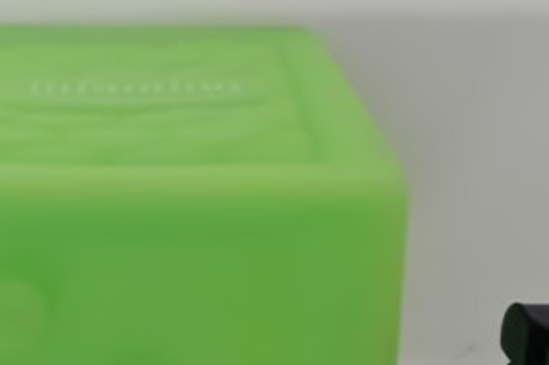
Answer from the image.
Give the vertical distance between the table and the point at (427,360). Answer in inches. 0.0 inches
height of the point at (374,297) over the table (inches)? 2.1 inches
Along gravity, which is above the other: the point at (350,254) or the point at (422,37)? The point at (350,254)
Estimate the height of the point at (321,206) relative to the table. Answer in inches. 2.1 inches
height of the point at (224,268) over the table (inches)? 2.0 inches
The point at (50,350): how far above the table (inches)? 2.0 inches
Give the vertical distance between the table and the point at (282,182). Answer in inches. 2.0 inches
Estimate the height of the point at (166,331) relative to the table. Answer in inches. 2.0 inches
